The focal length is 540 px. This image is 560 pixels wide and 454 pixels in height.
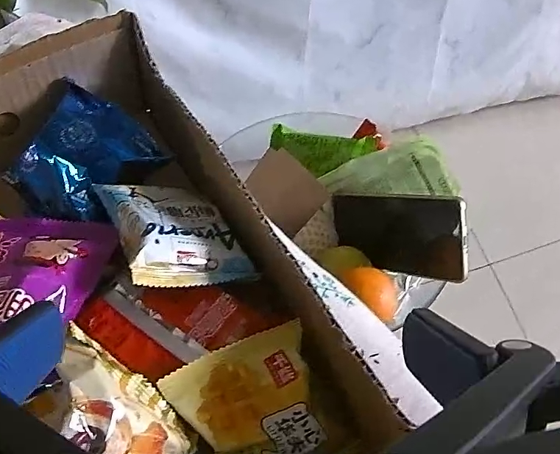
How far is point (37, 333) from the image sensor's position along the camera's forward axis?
108 mm

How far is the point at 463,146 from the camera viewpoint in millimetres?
741

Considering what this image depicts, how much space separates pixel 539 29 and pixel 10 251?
71.5cm

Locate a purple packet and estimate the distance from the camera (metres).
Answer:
(6, 269), 0.217 metres

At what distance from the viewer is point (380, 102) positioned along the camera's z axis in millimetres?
695

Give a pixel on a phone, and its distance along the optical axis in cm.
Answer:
(400, 236), 49.5 cm

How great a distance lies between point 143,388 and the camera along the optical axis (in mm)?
203

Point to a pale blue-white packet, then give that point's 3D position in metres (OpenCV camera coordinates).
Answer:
[174,232], at (-0.047, 0.003, 0.244)

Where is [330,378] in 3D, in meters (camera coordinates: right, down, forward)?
(0.022, 0.066, 0.230)

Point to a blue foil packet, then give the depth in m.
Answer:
(80, 144), 0.269 m

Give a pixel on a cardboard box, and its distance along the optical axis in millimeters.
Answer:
(168,92), 296 millimeters

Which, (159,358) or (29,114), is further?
(29,114)

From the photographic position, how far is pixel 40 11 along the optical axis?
45.2 cm

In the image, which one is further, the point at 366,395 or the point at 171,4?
the point at 171,4

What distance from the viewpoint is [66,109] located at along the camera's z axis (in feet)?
0.927

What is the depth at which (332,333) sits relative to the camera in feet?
0.722

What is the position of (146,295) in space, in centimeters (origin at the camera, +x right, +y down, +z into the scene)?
(-6.2, 3.3, 25.0)

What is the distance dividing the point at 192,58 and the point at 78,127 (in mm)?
308

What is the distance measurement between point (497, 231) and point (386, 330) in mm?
426

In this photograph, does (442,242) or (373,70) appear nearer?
(442,242)

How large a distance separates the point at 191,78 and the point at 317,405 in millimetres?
436

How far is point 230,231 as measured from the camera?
28.4 centimetres
